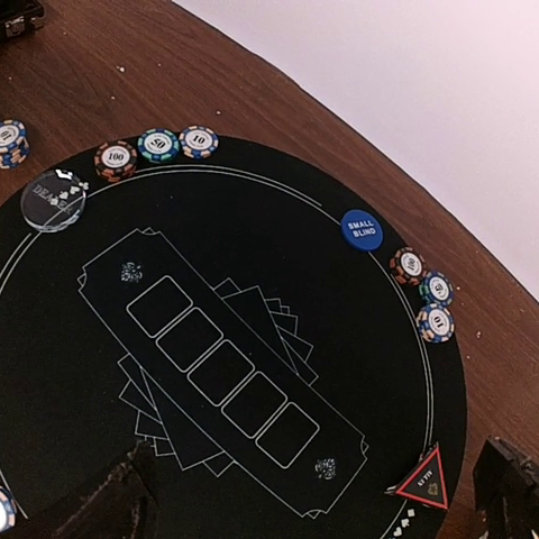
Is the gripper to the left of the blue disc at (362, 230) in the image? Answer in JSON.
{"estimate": true}

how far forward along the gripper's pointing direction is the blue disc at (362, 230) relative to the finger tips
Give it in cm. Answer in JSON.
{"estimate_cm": 31.3}

